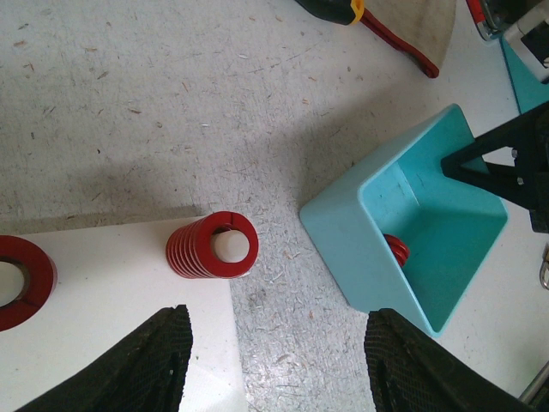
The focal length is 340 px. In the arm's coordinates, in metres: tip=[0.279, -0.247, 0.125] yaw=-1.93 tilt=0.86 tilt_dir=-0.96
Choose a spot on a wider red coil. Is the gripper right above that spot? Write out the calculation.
Wider red coil: at (21, 278)
Spot straight below the gripper: (172, 308)
Error right in the picture: about -0.066 m
Error up in the picture: about 0.015 m
Picture right, in the arm's axes = (cos(yaw), sin(yaw)) = (cos(-1.93), sin(-1.93)) = (-0.352, -0.936)
Picture up, in the arm's axes = (-sin(yaw), cos(yaw)) = (0.936, -0.352)
Move = error right * picture right + error up * picture up = -0.066 * (-0.352, -0.936) + 0.015 * (0.936, -0.352) = (0.037, 0.056) m
New position = tip + move = (0.279, -0.247) + (0.037, 0.056) = (0.316, -0.191) m
Distance to move = sqrt(0.037^2 + 0.056^2) = 0.067 m
Lined up (within 0.02 m)? 0.067 >= 0.02, so no
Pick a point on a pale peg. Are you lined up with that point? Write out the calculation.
Pale peg: at (227, 247)
Spot straight below the gripper: (172, 308)
Error right in the picture: about 0.001 m
Error up in the picture: about 0.028 m
Picture right, in the arm's axes = (cos(yaw), sin(yaw)) = (cos(-1.93), sin(-1.93)) = (-0.352, -0.936)
Picture up, in the arm's axes = (-sin(yaw), cos(yaw)) = (0.936, -0.352)
Move = error right * picture right + error up * picture up = 0.001 * (-0.352, -0.936) + 0.028 * (0.936, -0.352) = (0.026, -0.011) m
New position = tip + move = (0.279, -0.247) + (0.026, -0.011) = (0.305, -0.258) m
Distance to move = sqrt(0.026^2 + (-0.011)^2) = 0.028 m
Lined up (within 0.02 m)? 0.028 >= 0.02, so no
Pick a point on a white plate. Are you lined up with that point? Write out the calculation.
White plate: at (112, 293)
Spot straight below the gripper: (172, 308)
Error right in the picture: about -0.035 m
Error up in the picture: about 0.009 m
Picture right, in the arm's axes = (cos(yaw), sin(yaw)) = (cos(-1.93), sin(-1.93)) = (-0.352, -0.936)
Picture up, in the arm's axes = (-sin(yaw), cos(yaw)) = (0.936, -0.352)
Move = error right * picture right + error up * picture up = -0.035 * (-0.352, -0.936) + 0.009 * (0.936, -0.352) = (0.021, 0.030) m
New position = tip + move = (0.279, -0.247) + (0.021, 0.030) = (0.300, -0.217) m
Distance to move = sqrt(0.021^2 + 0.030^2) = 0.037 m
Lined up (within 0.02 m)? 0.037 >= 0.02, so no
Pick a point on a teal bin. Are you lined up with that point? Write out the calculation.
Teal bin: at (343, 233)
Spot straight below the gripper: (172, 308)
Error right in the picture: about 0.094 m
Error up in the picture: about 0.045 m
Picture right, in the arm's axes = (cos(yaw), sin(yaw)) = (cos(-1.93), sin(-1.93)) = (-0.352, -0.936)
Picture up, in the arm's axes = (-sin(yaw), cos(yaw)) = (0.936, -0.352)
Move = error right * picture right + error up * picture up = 0.094 * (-0.352, -0.936) + 0.045 * (0.936, -0.352) = (0.009, -0.104) m
New position = tip + move = (0.279, -0.247) + (0.009, -0.104) = (0.288, -0.351) m
Distance to move = sqrt(0.009^2 + (-0.104)^2) = 0.104 m
Lined up (within 0.02 m)? 0.104 >= 0.02, so no
